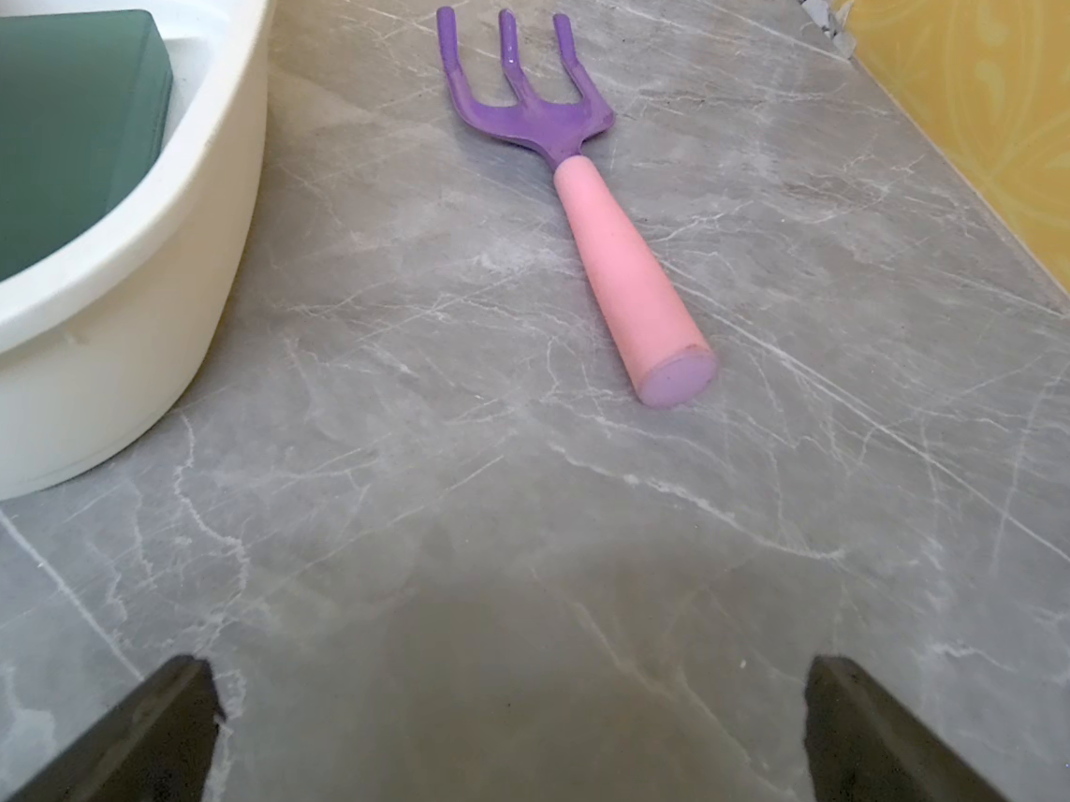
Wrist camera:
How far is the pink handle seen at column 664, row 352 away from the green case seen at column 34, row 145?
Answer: Approximately 22.1cm.
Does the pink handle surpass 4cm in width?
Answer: No.
